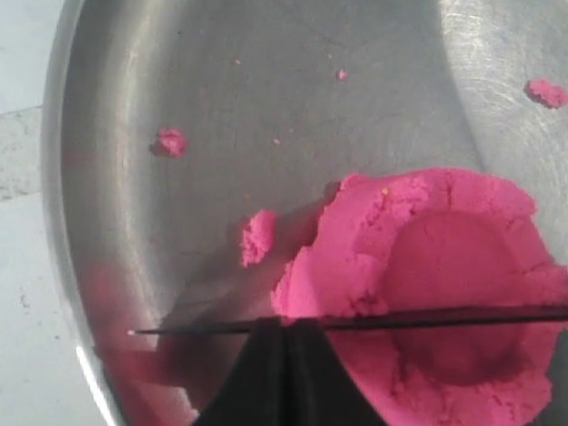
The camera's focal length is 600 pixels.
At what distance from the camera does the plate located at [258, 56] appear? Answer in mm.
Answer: 169
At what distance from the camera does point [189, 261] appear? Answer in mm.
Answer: 151
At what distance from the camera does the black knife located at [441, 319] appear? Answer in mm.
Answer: 145
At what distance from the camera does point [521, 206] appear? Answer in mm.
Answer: 155
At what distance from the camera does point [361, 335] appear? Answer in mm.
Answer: 137
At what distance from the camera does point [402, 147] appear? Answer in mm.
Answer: 181
